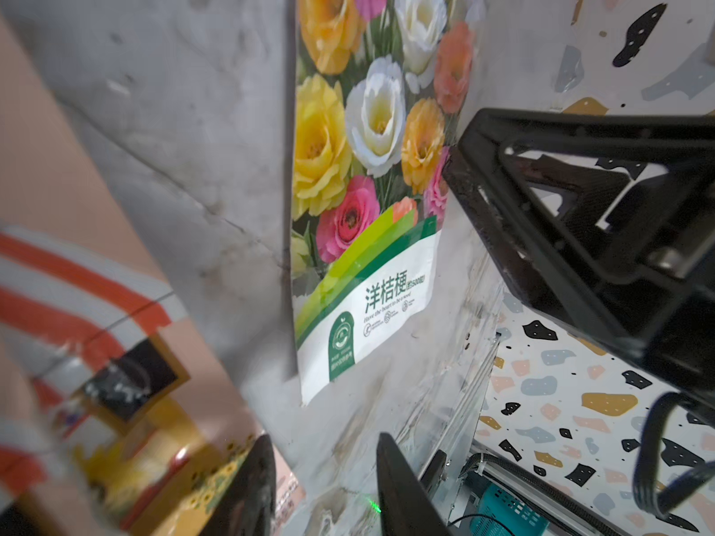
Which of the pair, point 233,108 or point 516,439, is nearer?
point 233,108

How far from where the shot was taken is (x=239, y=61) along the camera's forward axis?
0.063 m

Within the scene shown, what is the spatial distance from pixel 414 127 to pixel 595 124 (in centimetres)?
5.6

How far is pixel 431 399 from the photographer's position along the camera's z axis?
10.77 inches

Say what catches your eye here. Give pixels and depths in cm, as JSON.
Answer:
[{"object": "pink shop-drawing seed packet", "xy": [44, 324], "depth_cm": 4.7}]

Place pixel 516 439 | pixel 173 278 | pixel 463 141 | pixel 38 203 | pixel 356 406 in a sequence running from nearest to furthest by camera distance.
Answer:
1. pixel 38 203
2. pixel 173 278
3. pixel 463 141
4. pixel 356 406
5. pixel 516 439

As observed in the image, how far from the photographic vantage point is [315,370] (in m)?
0.115

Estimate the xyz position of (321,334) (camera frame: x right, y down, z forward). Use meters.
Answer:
(-0.014, 0.024, 0.112)

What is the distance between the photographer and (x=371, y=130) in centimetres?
10.2

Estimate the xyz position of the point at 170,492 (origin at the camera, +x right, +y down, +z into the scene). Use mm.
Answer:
(-51, 57, 75)

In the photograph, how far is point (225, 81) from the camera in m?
0.062

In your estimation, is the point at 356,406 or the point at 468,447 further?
the point at 468,447

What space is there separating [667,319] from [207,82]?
0.126 meters

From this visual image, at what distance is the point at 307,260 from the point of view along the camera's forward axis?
95 mm

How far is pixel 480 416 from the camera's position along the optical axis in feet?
1.959

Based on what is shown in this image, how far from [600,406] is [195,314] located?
571 mm

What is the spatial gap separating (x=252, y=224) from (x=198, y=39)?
3.7 cm

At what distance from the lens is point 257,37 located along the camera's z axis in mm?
65
